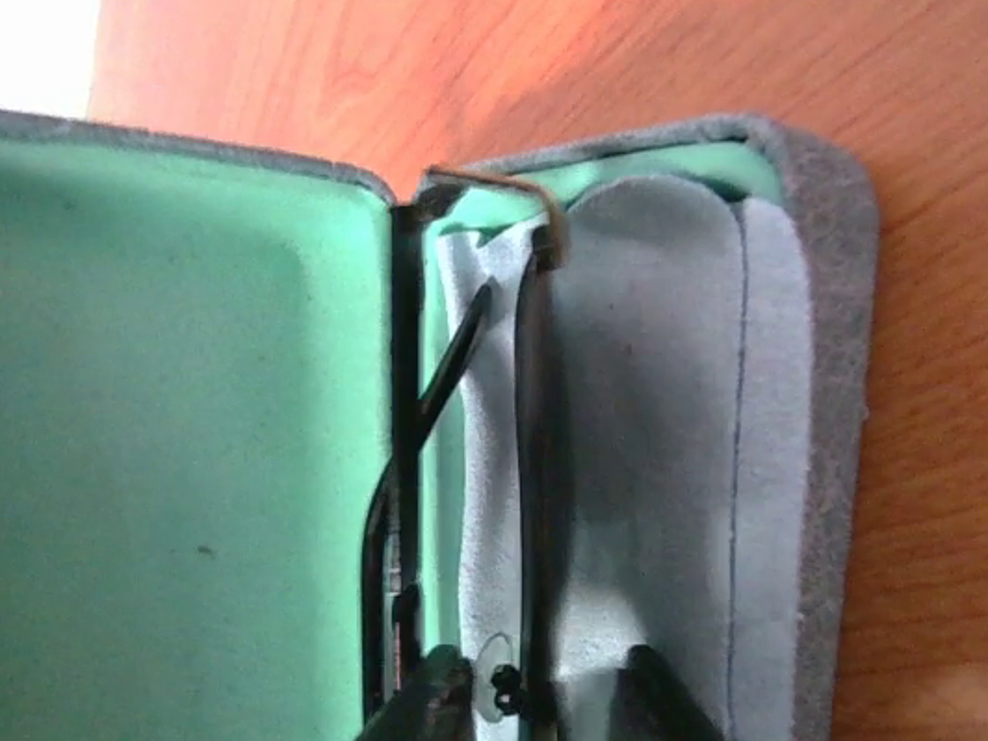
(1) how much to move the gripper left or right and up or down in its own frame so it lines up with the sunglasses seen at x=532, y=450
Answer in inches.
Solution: 0.1in left, 1.0in up
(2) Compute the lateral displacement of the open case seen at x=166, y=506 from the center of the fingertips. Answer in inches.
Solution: 2.0in left
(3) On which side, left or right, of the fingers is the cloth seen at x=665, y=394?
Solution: Right
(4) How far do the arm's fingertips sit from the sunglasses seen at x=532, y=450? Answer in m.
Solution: 0.029m
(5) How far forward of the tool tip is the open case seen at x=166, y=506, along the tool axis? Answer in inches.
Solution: 0.4in
